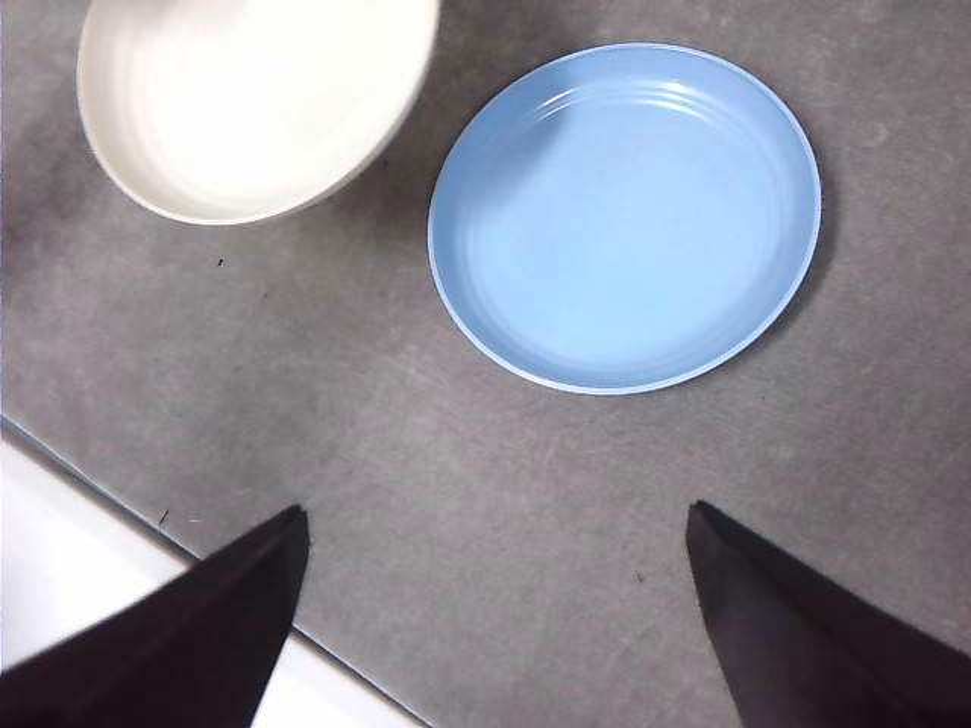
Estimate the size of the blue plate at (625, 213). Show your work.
Real span: about 19.9 cm
Edges: (430, 219), (820, 219)
Span in the image = 820 - 430 = 390 px
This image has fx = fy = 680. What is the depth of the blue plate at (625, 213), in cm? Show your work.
Distance = focal length * real span / span in the image = 680 * 19.9 / 390 = 34.7 cm
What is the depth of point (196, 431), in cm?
40.4
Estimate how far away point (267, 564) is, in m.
0.10
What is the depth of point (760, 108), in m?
0.36
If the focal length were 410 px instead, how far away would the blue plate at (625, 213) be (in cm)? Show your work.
Distance = focal length * real span / span in the image = 410 * 19.9 / 390 = 20.9 cm
